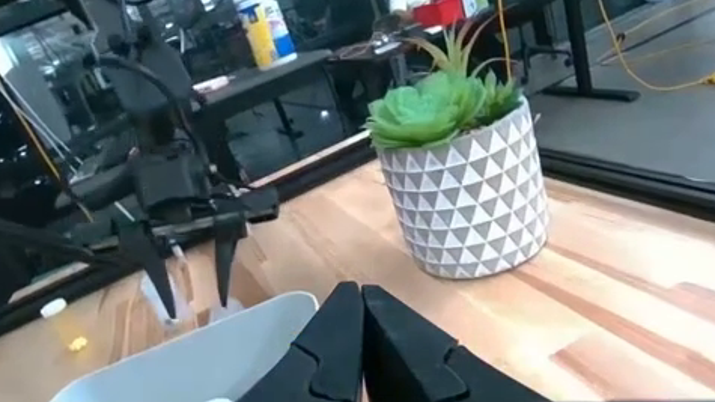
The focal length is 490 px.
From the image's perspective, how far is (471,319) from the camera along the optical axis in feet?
1.267

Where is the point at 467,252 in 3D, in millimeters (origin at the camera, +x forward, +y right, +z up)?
(414, 91, -43)

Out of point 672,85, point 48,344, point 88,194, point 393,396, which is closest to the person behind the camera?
point 393,396

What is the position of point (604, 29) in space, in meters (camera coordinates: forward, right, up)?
(4.107, 1.971, 1.376)

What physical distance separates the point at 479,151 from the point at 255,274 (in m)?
0.323

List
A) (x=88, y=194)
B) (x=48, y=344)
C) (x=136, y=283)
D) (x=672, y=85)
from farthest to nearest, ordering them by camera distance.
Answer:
(x=672, y=85) → (x=88, y=194) → (x=136, y=283) → (x=48, y=344)

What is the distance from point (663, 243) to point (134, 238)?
1.427 ft

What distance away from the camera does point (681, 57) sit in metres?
3.498

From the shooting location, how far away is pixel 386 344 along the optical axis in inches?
3.06

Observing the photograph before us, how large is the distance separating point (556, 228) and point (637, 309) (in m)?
0.131

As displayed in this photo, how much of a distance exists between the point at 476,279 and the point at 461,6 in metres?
2.676

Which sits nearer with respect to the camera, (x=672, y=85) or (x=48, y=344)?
(x=48, y=344)

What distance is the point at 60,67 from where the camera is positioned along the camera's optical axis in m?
3.163

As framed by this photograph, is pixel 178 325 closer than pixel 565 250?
No

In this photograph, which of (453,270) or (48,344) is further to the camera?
(48,344)

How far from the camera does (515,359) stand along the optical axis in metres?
0.336

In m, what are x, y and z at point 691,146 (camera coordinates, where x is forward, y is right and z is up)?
(2.382, 1.543, 0.249)

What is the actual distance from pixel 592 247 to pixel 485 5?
9.316 ft

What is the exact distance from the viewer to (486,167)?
1.262 ft

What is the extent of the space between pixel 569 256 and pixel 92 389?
1.271 feet

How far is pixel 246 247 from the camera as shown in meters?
0.666

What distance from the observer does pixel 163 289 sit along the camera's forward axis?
16.95 inches

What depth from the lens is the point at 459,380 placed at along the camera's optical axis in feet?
0.210
